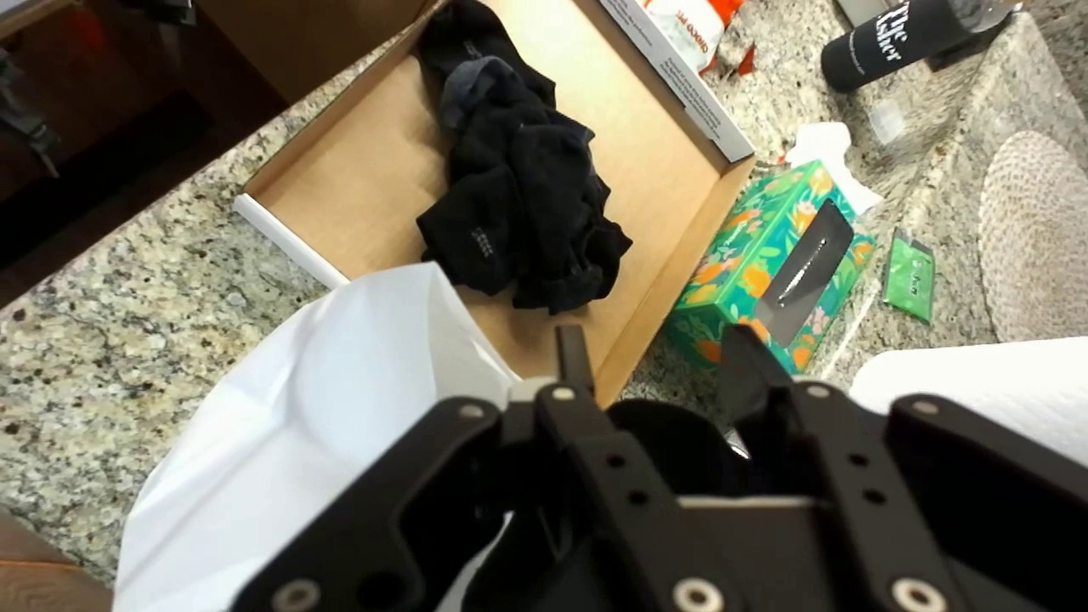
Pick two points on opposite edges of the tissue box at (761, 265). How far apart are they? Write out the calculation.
Physical size ≈ 14.0 cm
Endpoints: (714, 238), (838, 310)
Apparent size = √((838 - 714)² + (310 - 238)²) = 143 px
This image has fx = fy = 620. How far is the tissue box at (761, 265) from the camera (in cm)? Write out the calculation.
Depth = focal length · physical size / apparent size = 620 · 14.0 / 143 = 60.7 cm
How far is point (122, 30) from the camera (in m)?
1.121
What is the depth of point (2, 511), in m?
0.372
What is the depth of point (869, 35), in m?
0.751
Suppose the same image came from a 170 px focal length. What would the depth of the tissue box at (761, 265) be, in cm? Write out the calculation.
Depth = focal length · physical size / apparent size = 170 · 14.0 / 143 = 16.6 cm
